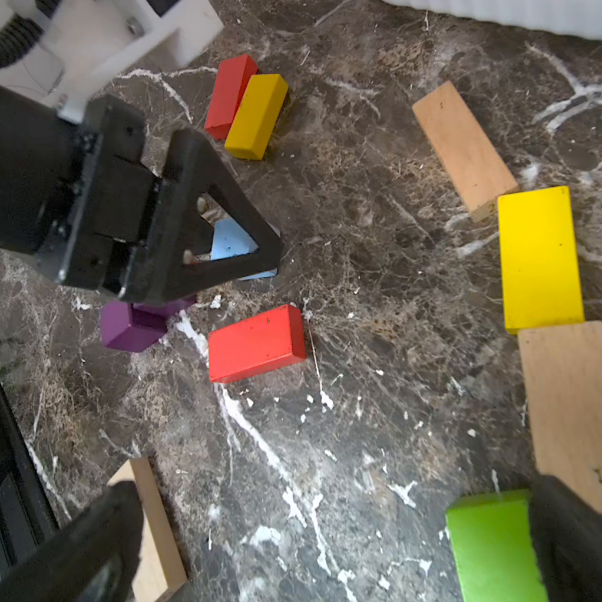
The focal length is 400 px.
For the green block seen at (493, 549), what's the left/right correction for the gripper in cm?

5.6 right

